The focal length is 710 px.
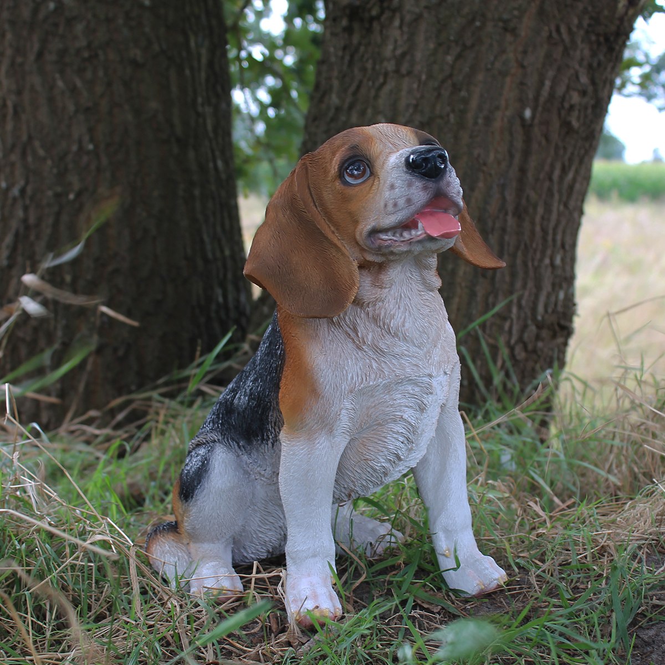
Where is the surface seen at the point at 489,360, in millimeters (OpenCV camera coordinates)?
(643, 115, 2887)

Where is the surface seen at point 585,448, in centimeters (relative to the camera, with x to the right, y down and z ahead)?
(94, 43, 262)

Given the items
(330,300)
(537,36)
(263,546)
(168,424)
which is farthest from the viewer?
(168,424)

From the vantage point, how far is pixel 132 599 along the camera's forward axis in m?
1.75

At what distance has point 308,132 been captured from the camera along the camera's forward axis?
305 centimetres

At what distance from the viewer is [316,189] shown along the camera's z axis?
5.24 feet

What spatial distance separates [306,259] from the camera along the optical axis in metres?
1.57

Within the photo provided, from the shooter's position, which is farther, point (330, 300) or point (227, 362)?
point (227, 362)

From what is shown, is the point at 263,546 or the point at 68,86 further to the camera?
the point at 68,86

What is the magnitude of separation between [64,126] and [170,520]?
6.15 ft

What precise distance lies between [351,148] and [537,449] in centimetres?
157

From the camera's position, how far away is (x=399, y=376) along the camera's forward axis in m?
1.62

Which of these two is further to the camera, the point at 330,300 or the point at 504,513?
the point at 504,513

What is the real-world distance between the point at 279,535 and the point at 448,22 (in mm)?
1959

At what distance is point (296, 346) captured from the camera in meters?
1.63

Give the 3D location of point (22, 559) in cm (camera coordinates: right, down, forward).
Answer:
(-81, 59, 184)

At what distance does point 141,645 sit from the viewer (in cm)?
158

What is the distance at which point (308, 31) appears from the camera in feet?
12.2

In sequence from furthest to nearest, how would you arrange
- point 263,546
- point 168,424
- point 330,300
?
point 168,424 > point 263,546 > point 330,300

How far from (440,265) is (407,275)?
126 centimetres

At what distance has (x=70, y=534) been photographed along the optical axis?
1.97 m

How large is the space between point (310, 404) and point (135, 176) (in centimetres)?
204

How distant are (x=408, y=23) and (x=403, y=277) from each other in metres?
1.49
